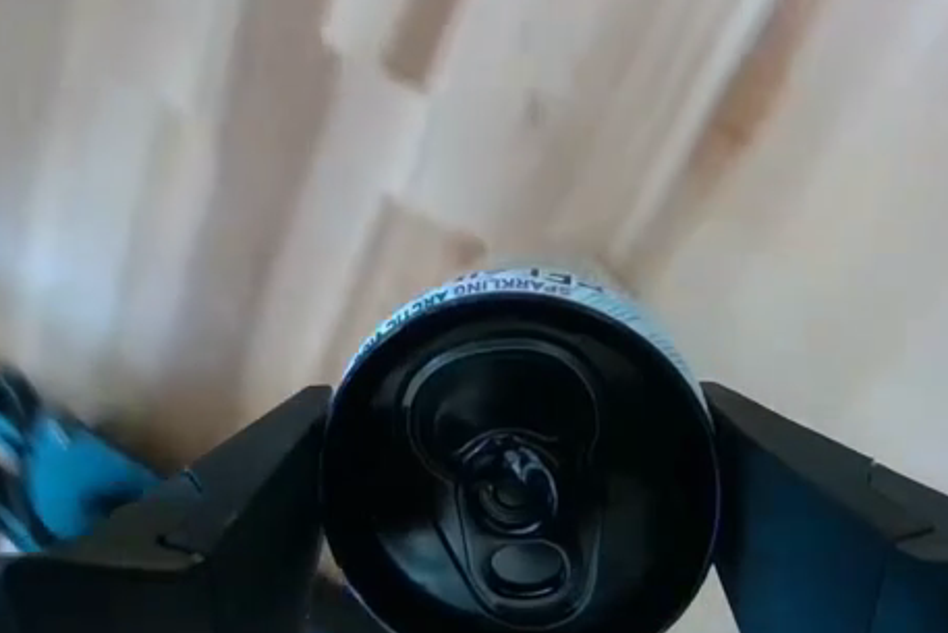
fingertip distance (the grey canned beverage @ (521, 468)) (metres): 0.023
